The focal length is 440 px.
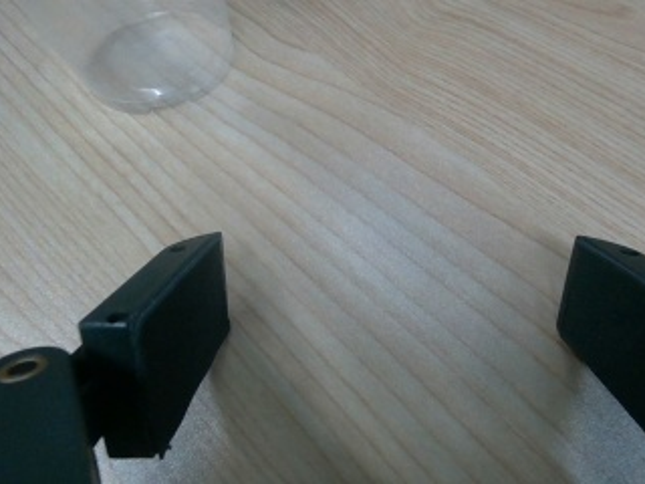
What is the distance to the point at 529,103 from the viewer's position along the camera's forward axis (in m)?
0.154

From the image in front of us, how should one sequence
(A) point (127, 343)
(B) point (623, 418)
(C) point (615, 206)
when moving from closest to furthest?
(A) point (127, 343), (B) point (623, 418), (C) point (615, 206)

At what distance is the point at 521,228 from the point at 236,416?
10.1 cm

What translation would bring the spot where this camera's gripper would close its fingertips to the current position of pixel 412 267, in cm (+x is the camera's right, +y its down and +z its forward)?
(1.2, 0.1, 2.2)

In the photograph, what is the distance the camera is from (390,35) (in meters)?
0.176

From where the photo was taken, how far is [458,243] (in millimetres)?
135

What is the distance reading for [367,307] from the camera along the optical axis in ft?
0.424

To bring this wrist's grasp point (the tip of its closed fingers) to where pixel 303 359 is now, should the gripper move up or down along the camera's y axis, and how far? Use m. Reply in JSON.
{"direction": "down", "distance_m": 0.027}

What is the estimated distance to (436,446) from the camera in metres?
0.112

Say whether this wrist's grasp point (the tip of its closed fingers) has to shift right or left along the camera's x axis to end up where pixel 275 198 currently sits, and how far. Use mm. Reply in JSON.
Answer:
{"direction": "left", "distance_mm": 32}

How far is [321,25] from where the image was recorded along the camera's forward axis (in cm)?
18.3

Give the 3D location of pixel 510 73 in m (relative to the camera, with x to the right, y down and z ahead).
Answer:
(0.072, -0.064, 0.161)

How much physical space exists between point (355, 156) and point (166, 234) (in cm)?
6.9

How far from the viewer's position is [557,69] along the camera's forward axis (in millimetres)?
160

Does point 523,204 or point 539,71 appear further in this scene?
point 539,71

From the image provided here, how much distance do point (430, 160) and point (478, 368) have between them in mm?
70

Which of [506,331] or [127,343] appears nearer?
[127,343]

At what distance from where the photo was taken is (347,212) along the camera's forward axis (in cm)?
14.3

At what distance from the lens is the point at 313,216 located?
0.144m

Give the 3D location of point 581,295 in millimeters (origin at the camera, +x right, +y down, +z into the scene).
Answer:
(54, 11, 88)

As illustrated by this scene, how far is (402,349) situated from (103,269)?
0.097m

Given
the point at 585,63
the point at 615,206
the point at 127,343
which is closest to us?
the point at 127,343

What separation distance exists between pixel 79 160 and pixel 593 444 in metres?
0.187

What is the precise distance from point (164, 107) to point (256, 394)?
0.371 feet

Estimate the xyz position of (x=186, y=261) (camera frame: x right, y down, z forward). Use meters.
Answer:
(-0.026, 0.004, 0.085)

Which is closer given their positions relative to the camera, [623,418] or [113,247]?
[623,418]

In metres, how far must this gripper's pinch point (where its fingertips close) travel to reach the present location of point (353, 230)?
0.031
